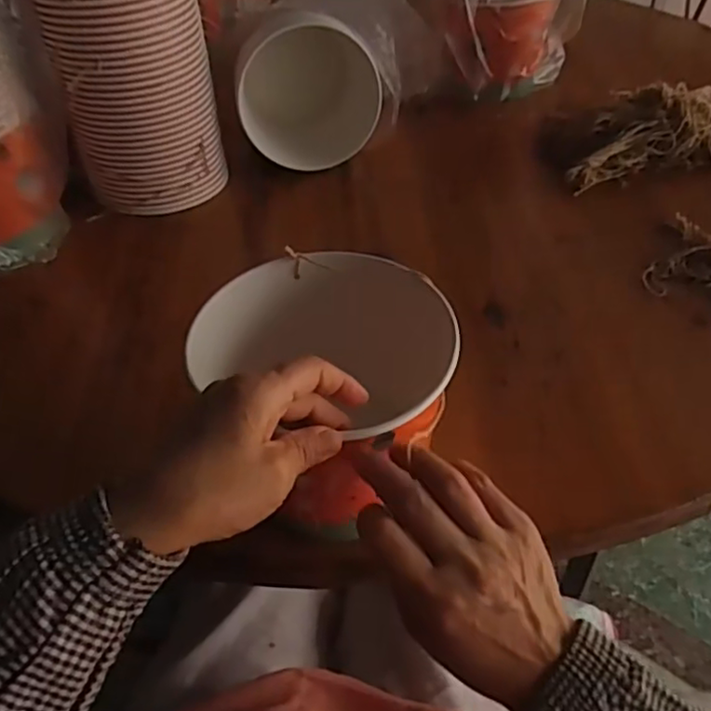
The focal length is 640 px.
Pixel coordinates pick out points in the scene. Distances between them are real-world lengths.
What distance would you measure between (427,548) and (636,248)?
47.6cm

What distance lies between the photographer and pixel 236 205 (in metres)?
0.780

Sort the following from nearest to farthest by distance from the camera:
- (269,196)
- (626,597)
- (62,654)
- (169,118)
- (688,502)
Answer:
(62,654) < (688,502) < (169,118) < (269,196) < (626,597)

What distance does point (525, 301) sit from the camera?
0.600 metres

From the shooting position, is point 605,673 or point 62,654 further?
point 605,673

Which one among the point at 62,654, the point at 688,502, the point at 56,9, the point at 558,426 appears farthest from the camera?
the point at 56,9

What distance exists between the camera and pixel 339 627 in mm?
598

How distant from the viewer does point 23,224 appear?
2.183 feet

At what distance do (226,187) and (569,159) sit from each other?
414 millimetres

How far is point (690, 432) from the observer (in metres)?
0.496

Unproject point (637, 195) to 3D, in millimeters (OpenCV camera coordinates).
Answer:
(320, -181, 725)

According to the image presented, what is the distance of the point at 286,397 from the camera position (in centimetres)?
30.4

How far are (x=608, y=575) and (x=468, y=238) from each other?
2.693ft

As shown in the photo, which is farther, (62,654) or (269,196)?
(269,196)

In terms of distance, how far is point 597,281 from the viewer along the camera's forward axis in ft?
2.008

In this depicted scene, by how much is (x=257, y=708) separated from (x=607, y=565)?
3.038 feet

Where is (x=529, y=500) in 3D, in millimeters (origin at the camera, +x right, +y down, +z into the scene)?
(127, 106, 468)

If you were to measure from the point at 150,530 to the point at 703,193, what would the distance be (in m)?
0.712

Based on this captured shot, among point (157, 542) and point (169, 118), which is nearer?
point (157, 542)

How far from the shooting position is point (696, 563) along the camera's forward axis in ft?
3.950

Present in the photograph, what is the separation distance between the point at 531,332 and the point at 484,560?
318 mm

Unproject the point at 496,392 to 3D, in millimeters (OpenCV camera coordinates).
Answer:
(116, 30, 529)

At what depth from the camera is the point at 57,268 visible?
2.213 ft
